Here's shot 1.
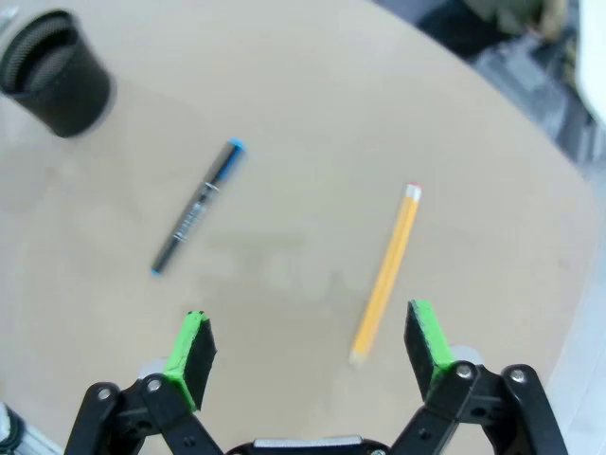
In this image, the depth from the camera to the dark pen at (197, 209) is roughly 28 cm.
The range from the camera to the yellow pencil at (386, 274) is 31 cm.
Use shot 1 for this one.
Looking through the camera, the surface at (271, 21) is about 30 cm away.
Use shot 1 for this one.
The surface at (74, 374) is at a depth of 25 cm.
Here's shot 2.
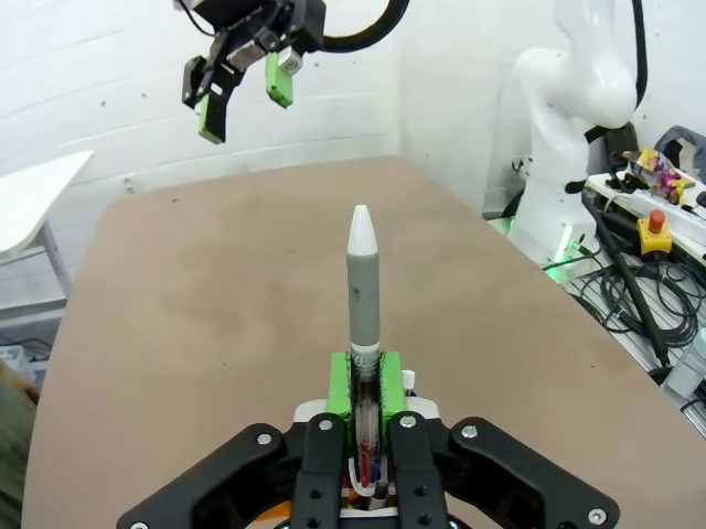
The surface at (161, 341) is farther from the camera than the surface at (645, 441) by 11 cm.
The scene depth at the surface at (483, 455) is 9 cm.
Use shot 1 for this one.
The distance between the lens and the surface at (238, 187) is 29 cm.
